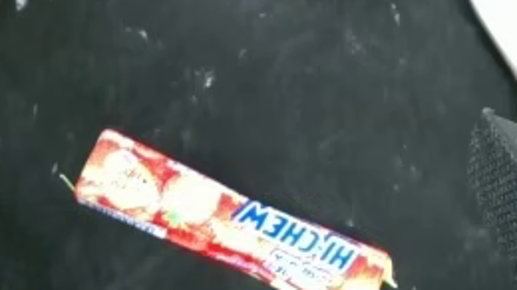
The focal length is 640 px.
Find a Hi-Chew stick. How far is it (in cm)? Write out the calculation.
Pixel: (233, 225)
Opposite edges: (223, 261), (250, 201)
Size in the image = sqrt((250 - 223)^2 + (261 - 201)^2) = 66 px
True size ≈ 2.6 cm
Depth = focal length * true size / size in the image = 640 * 2.6 / 66 = 25.2 cm
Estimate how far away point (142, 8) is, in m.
0.29
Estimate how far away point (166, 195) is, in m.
0.25
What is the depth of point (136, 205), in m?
0.25
